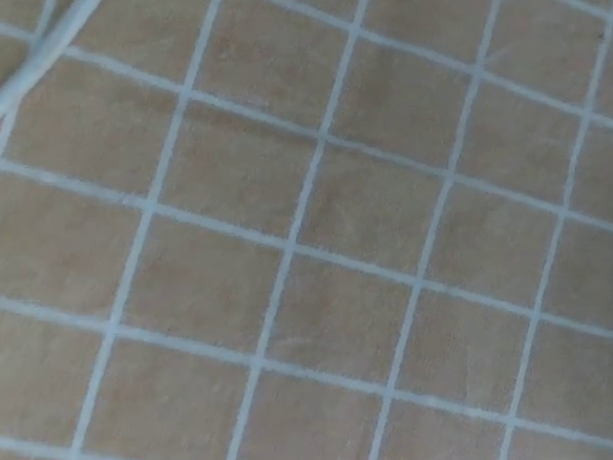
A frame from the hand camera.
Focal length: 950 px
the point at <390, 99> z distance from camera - 0.344 m
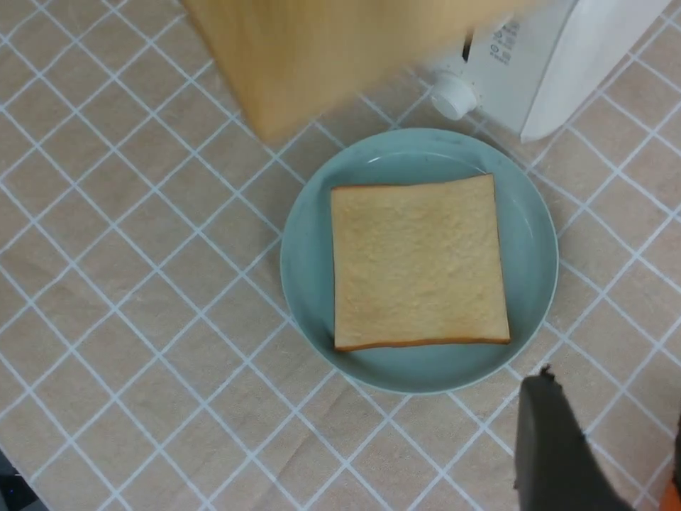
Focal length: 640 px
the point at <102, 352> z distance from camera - 0.467 m
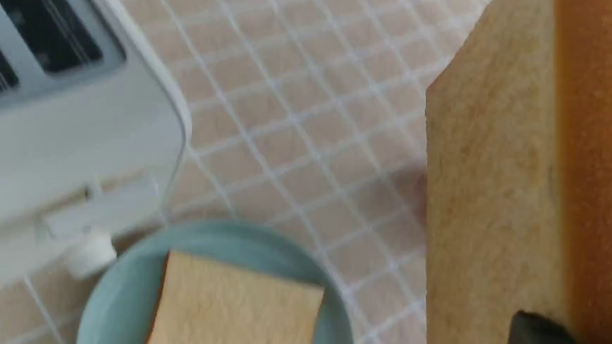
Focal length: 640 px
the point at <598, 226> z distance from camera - 0.097 m
